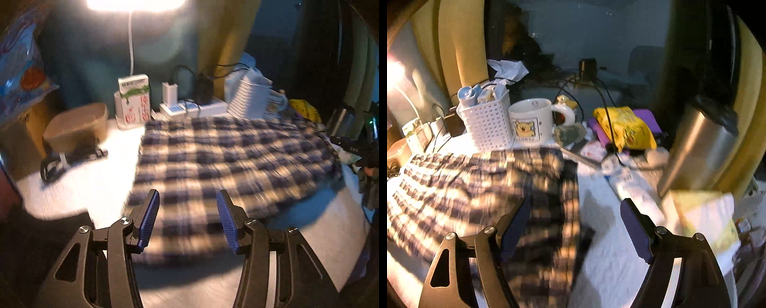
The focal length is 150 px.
### How much distance separates the camera from the checked pants at pixel (232, 161)?
The checked pants at pixel (232, 161) sits about 232 mm away.

### What depth does the camera see the brown box at pixel (76, 128) at?
Close to 222 mm.

### Find which of the power strip at pixel (191, 108) and the spot at (141, 245) lies farther from the camera.
The power strip at pixel (191, 108), I'd say.

### Seen from the camera, which is farther off, the milk carton at pixel (134, 101) or the crowded white table at pixel (95, 180)?
That would be the milk carton.

### What's the 3D distance the milk carton at pixel (134, 101) to the brown box at pixel (76, 128)?
~140 mm

